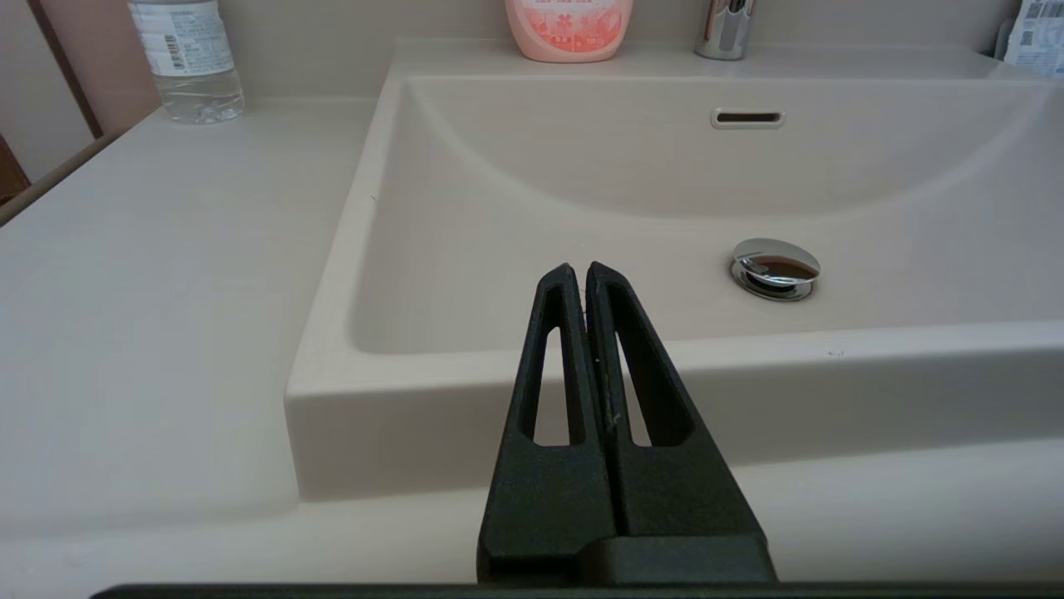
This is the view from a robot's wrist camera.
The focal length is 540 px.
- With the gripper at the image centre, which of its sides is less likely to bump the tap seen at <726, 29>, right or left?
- left
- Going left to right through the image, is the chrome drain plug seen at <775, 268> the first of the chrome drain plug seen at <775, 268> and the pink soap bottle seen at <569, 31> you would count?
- no
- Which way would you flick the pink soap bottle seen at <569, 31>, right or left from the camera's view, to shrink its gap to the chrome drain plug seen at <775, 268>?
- right
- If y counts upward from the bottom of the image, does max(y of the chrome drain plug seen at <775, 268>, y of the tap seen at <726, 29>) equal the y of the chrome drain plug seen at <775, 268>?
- no
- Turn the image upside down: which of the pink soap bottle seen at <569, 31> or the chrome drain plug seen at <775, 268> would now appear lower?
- the pink soap bottle
